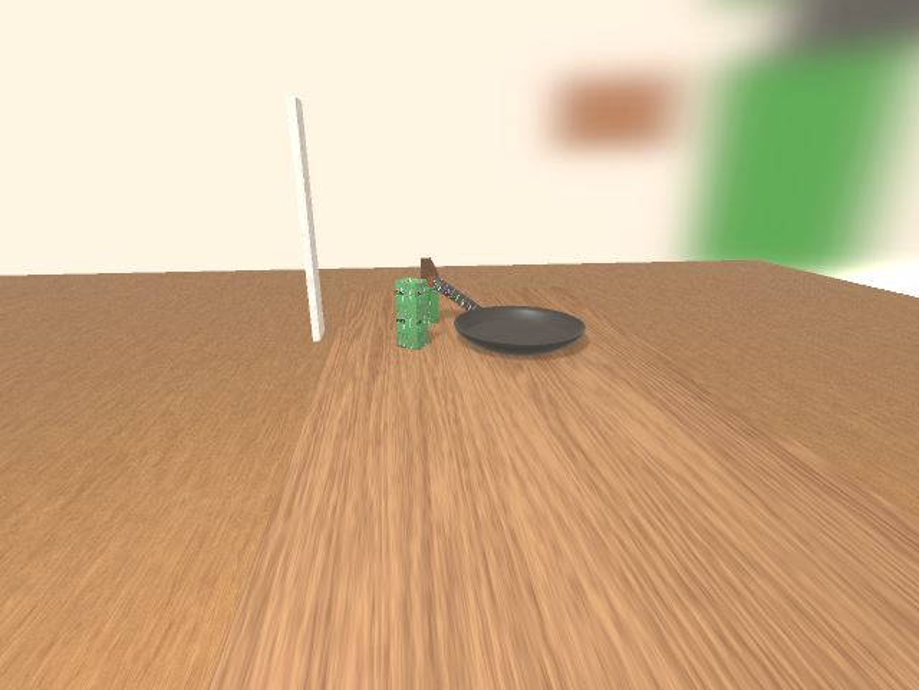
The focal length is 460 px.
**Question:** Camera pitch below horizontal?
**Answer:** 20°

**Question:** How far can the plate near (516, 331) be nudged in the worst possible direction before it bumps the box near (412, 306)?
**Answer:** 5.1 centimetres

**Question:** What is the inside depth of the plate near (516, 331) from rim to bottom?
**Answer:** 2.6 centimetres

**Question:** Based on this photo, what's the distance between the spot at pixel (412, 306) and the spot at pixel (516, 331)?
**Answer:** 23.2 centimetres

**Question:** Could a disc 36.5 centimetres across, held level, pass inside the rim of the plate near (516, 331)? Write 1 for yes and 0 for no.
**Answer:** 0

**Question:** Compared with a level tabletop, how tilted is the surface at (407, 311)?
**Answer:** 90°

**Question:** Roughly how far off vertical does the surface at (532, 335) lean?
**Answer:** 90°

